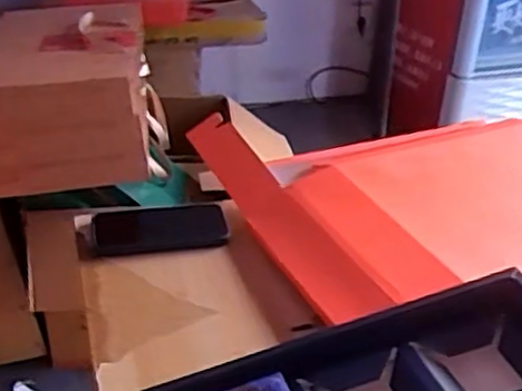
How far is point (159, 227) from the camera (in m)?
0.855
